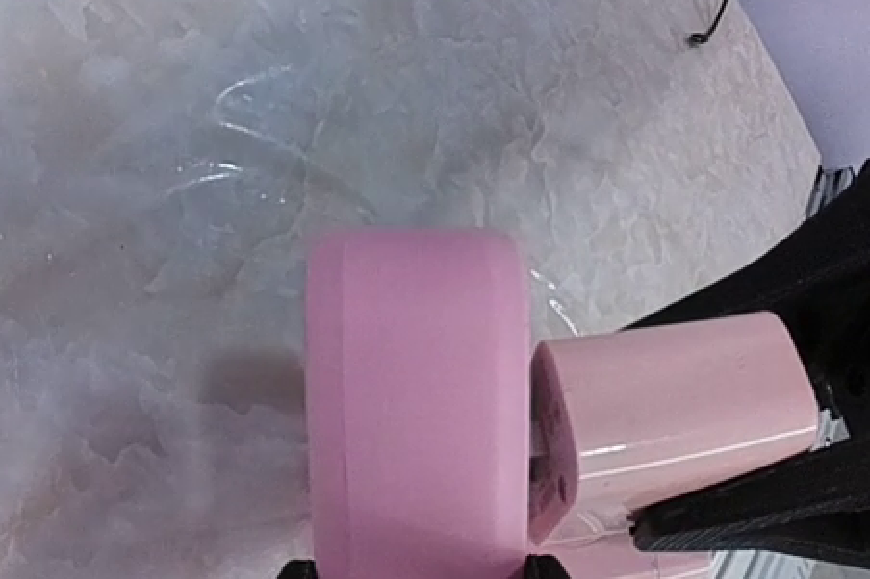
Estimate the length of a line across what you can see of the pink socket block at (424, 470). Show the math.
Actual size ≈ 2.9 cm
Edges: (310, 470), (526, 470)
Apparent size = 526 - 310 = 216 px
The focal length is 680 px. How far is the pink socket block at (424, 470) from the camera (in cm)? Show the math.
Depth = focal length × actual size / apparent size = 680 × 2.9 / 216 = 9.1 cm
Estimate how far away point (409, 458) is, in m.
0.09
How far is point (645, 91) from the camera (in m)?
0.41
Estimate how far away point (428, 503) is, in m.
0.09
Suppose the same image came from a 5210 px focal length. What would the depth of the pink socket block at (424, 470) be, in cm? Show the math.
Depth = focal length × actual size / apparent size = 5210 × 2.9 / 216 = 69.9 cm
